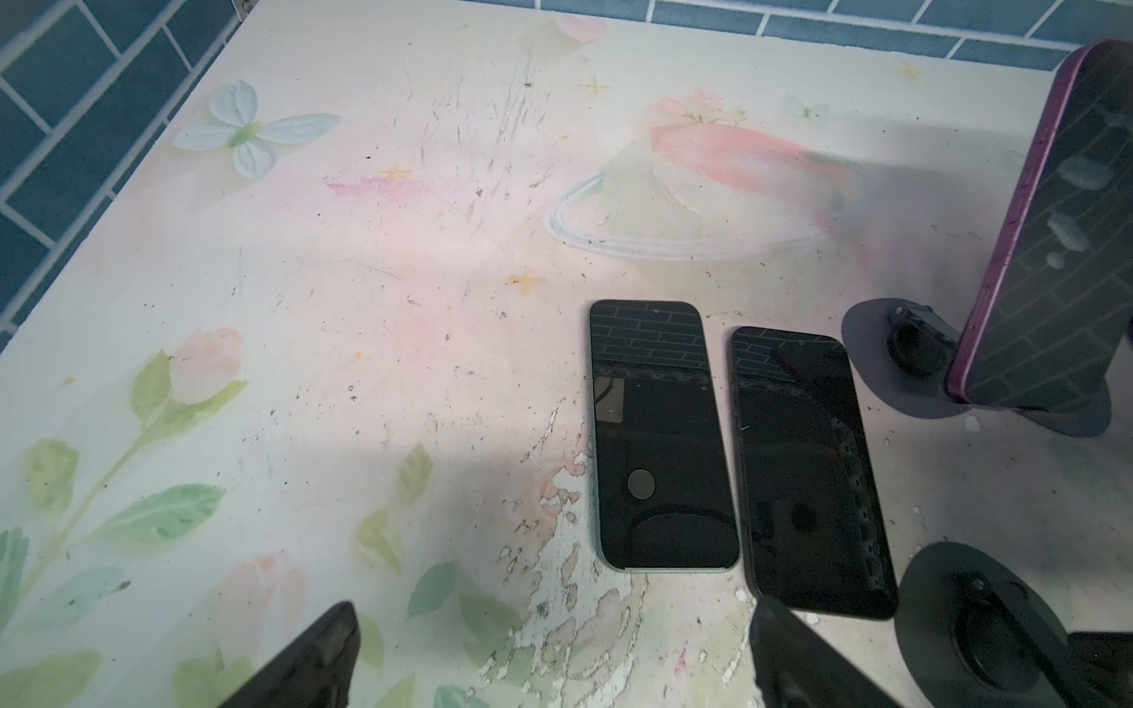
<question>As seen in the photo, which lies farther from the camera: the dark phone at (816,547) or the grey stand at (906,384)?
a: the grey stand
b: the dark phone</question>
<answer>a</answer>
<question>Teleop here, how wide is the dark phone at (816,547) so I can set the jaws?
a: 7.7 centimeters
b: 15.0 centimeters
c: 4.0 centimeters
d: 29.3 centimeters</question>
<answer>a</answer>
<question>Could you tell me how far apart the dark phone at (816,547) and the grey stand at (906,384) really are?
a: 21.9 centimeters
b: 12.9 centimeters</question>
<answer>b</answer>
